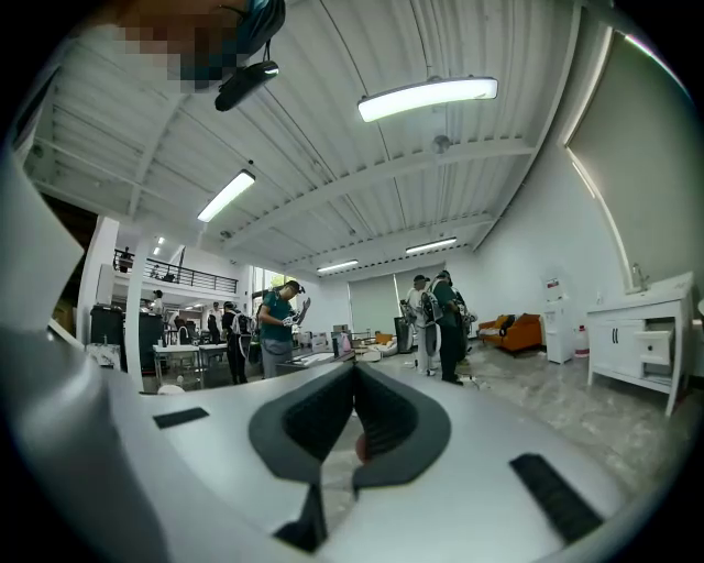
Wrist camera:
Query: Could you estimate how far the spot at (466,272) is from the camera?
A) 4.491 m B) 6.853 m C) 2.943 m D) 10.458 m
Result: A)
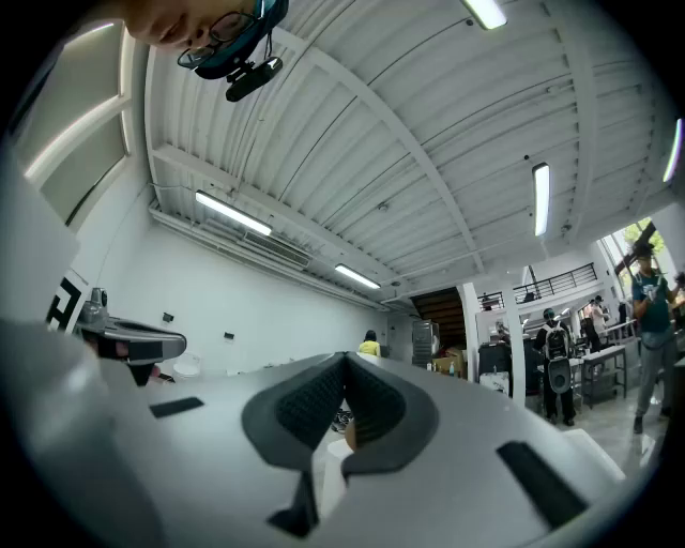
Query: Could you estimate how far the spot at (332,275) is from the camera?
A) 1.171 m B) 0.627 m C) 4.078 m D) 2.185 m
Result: C)
